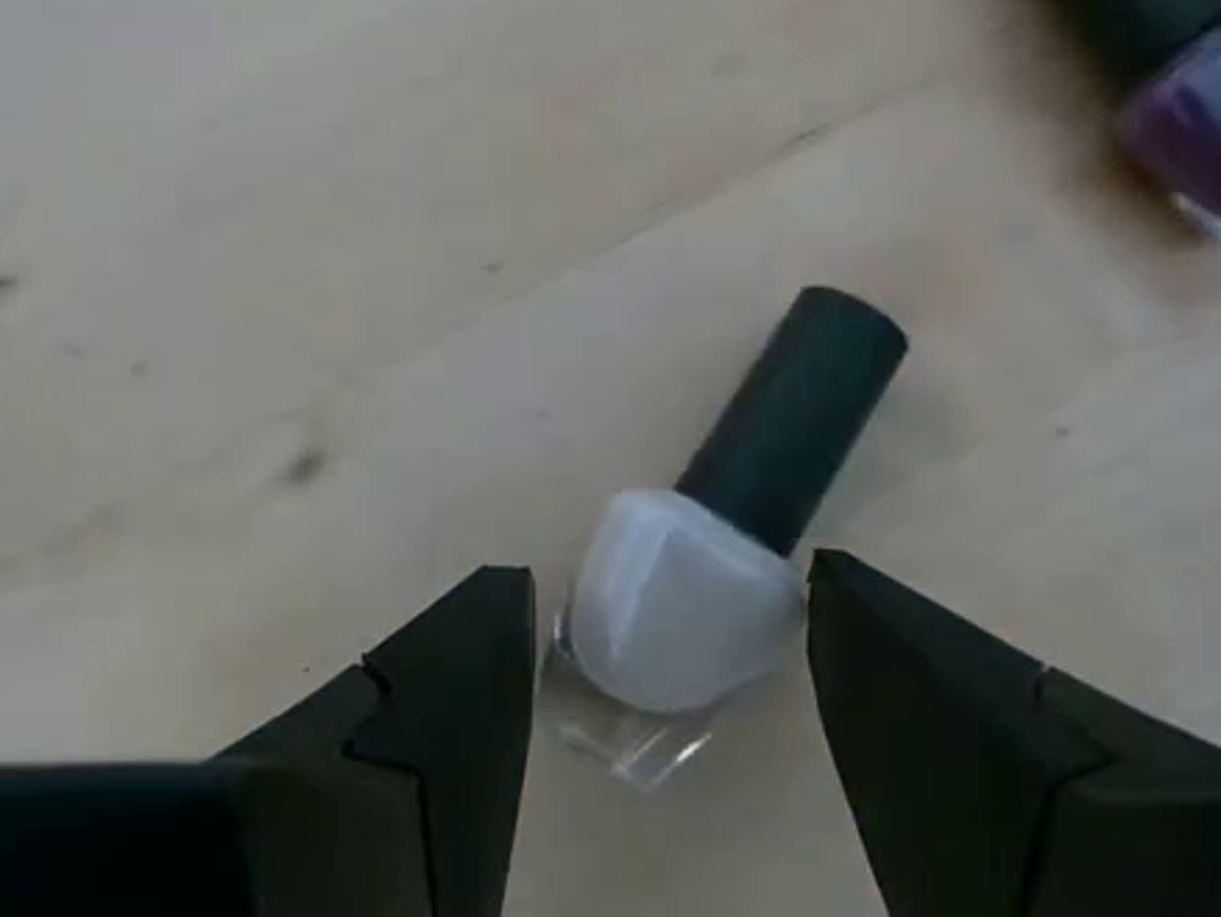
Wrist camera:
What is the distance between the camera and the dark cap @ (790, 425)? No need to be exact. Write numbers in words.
eleven centimetres
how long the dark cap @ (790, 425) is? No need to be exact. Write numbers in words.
three centimetres
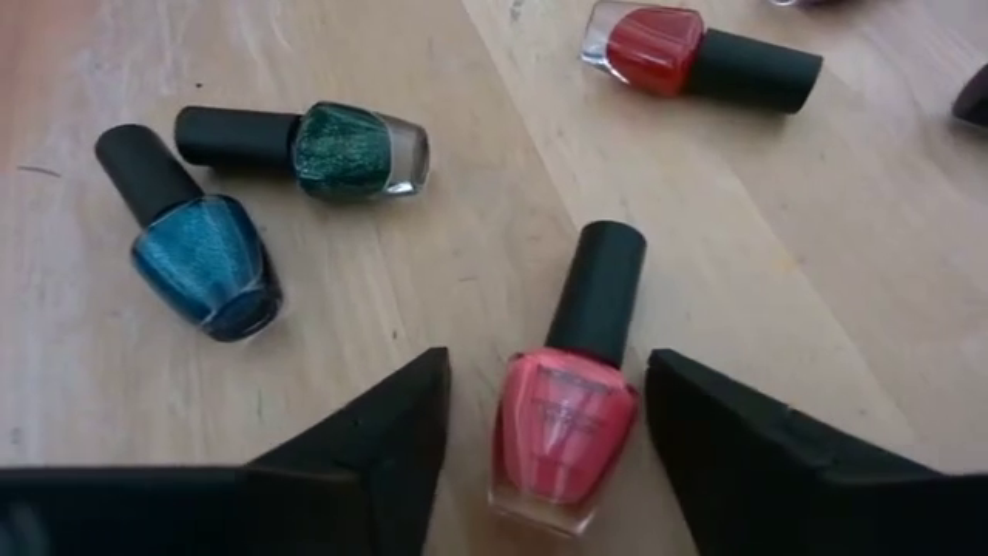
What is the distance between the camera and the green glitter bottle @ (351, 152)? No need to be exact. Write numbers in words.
eleven centimetres
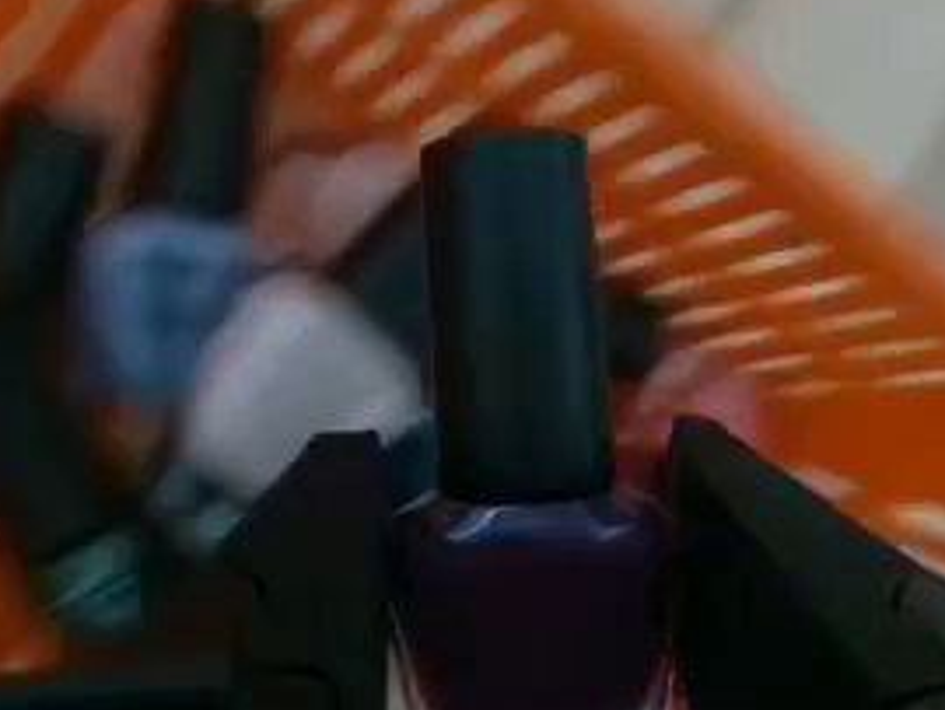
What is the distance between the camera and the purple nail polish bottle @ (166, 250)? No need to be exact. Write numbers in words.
fourteen centimetres
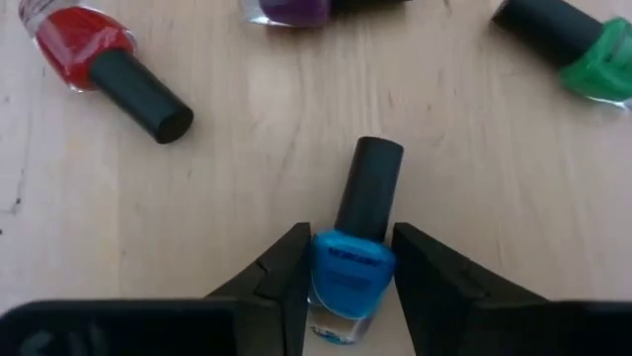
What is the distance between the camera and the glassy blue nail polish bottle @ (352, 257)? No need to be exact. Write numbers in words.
nine centimetres
